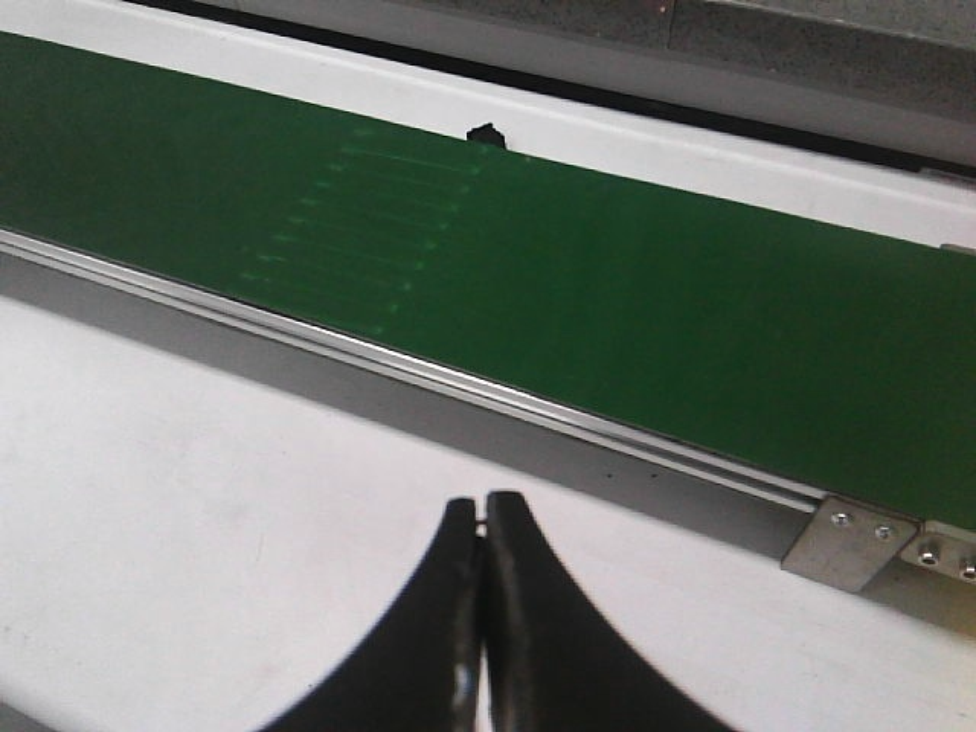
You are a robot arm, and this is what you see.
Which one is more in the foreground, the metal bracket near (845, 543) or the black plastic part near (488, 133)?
the metal bracket
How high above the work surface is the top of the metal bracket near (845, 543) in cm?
6.4 centimetres
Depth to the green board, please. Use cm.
32.4 centimetres
